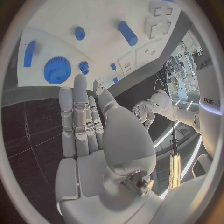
Please verify whether the lens is less than 0.074m from the small blue peg at pixel x=84, y=67. True or false? false
farther from camera: the spot at x=152, y=81 or the spot at x=135, y=62? the spot at x=152, y=81
What's the distance from my viewpoint to the spot at x=147, y=70? 0.37m
Between the spot at x=97, y=68 and the spot at x=90, y=47, what's closest to the camera? the spot at x=90, y=47
